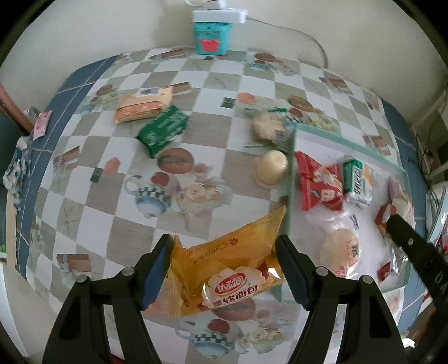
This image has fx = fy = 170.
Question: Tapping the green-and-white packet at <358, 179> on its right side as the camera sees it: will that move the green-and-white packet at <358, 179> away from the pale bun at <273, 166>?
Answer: no

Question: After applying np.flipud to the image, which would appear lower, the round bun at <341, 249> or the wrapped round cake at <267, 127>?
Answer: the wrapped round cake

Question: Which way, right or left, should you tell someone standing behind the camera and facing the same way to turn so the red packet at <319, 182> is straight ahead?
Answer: right

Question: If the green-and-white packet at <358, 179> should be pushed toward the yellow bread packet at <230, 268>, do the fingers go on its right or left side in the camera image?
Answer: right

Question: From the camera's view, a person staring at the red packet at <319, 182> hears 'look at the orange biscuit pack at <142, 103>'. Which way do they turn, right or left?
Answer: left

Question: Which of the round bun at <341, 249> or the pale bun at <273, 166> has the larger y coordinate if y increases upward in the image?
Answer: the pale bun

